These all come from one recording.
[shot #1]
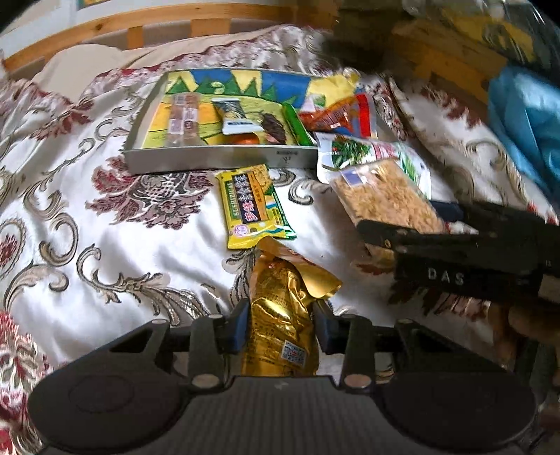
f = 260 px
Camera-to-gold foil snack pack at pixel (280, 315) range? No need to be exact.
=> Around 5 inches.
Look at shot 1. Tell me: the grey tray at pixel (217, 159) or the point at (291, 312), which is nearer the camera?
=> The nearer one is the point at (291, 312).
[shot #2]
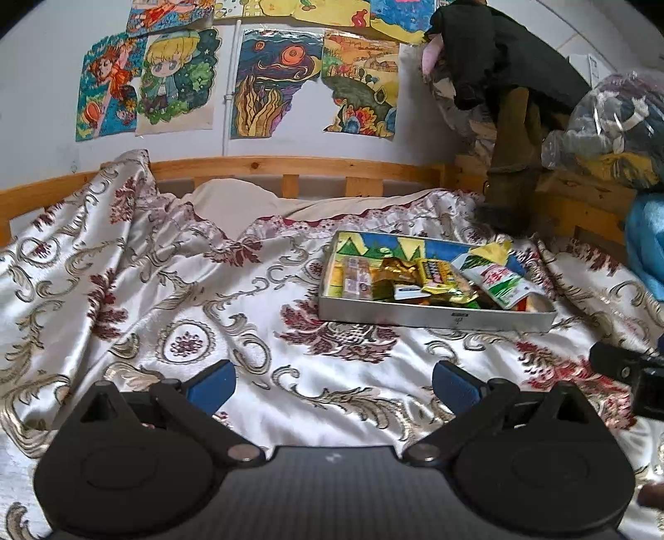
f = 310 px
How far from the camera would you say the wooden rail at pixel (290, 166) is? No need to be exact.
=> Its depth is about 33 inches.
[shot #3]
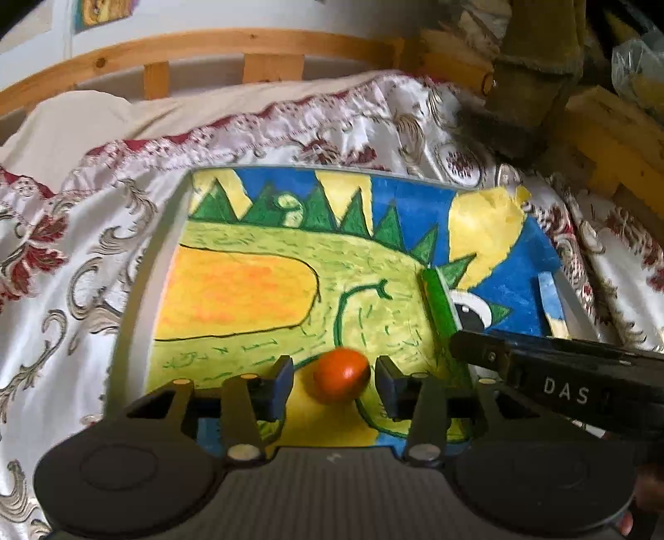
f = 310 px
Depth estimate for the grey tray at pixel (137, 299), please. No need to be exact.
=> It's about 7 inches away.
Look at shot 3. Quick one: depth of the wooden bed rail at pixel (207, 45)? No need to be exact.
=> 15 inches or so.
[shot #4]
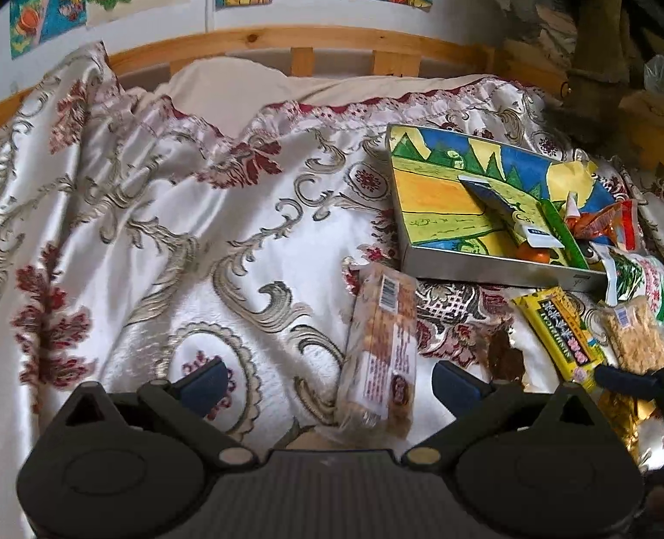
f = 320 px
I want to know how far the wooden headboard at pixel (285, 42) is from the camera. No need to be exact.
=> It's 22 inches away.
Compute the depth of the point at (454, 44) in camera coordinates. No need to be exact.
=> About 24 inches from the camera.
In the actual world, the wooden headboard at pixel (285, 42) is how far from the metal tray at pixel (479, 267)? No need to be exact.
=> Best guess: 24 inches.
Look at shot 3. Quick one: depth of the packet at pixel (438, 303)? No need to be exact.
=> Estimated at 9 inches.
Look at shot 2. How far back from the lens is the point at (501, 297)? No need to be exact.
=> About 15 inches.
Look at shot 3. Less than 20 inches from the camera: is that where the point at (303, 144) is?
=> Yes.
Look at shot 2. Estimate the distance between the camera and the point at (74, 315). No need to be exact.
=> About 9 inches.
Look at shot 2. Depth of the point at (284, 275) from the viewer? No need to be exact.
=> The camera is 21 inches from the point at (284, 275).
